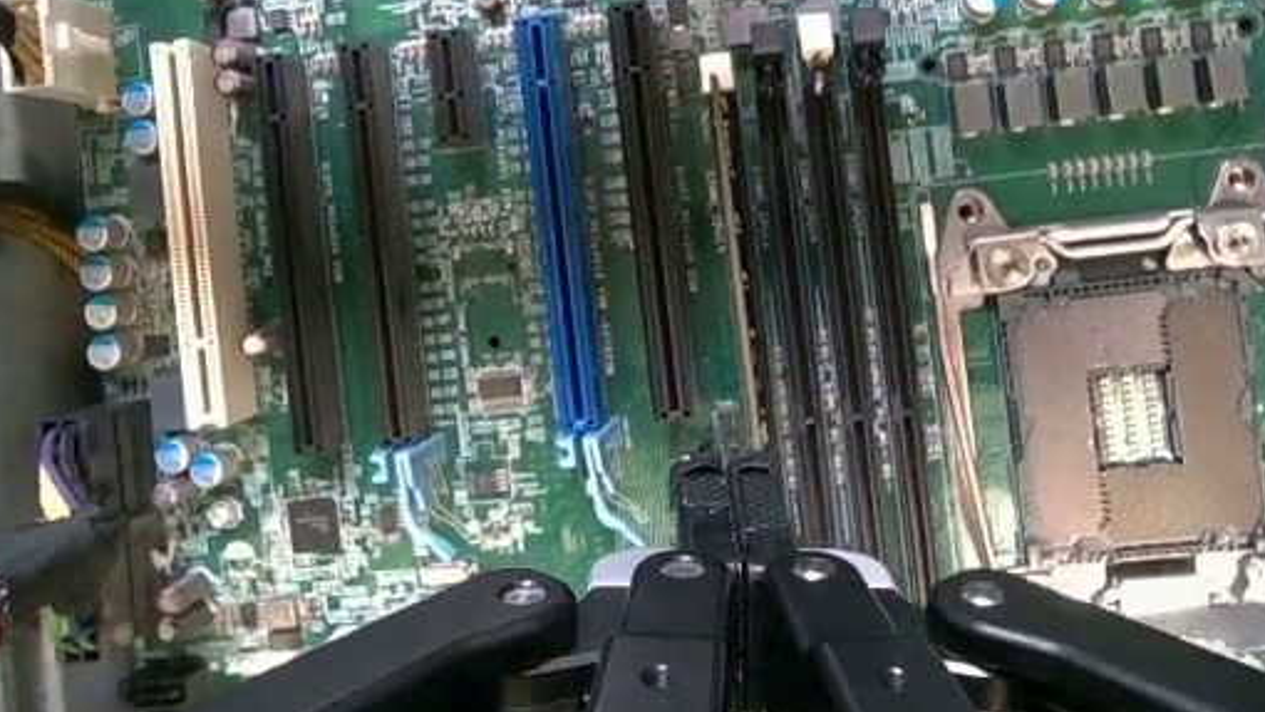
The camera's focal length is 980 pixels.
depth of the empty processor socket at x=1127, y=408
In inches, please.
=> 8.1 in.
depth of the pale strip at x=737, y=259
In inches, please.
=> 8.3 in.
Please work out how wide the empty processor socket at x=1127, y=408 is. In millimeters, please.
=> I'd put it at 48 mm.
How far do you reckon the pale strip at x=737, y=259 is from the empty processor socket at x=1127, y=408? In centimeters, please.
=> Approximately 8.8 cm.
